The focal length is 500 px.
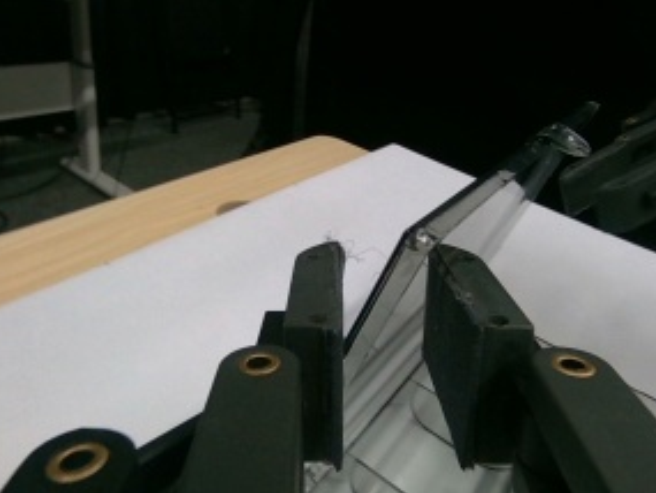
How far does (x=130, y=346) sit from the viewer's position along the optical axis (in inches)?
10.69

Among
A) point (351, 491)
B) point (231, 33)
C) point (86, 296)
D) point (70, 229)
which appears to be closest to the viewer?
point (351, 491)

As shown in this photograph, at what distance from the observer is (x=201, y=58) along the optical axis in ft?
7.644

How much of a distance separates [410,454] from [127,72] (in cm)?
218.6

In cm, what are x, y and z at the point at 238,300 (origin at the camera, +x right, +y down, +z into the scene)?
(-5.7, 3.5, 32.0)

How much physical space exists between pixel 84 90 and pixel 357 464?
1.665 meters

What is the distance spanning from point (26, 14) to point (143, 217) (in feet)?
4.596

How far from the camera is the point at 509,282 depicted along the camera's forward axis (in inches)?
15.70

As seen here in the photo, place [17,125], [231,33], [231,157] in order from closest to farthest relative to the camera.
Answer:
[17,125] → [231,157] → [231,33]

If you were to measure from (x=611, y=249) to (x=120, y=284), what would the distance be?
17.61 inches

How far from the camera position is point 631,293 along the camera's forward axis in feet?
1.385

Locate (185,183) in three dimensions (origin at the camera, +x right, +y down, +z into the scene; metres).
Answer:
(-0.137, -0.061, 0.482)

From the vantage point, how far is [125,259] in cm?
33.5

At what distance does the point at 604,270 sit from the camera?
1.469 feet

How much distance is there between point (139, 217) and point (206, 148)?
1817 millimetres

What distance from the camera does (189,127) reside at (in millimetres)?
2313

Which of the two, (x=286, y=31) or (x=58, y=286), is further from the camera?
(x=286, y=31)

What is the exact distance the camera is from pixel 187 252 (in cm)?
35.2

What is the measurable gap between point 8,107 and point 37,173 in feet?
0.948

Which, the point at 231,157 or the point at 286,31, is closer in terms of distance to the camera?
the point at 286,31

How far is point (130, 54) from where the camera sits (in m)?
2.044

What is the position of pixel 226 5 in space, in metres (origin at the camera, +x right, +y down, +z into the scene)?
(-0.466, -1.110, 2.312)

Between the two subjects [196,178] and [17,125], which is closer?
[196,178]
